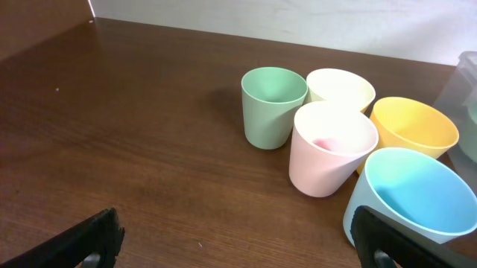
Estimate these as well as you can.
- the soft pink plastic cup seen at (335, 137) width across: 3.9 inches
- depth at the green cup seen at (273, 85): 12.2 inches
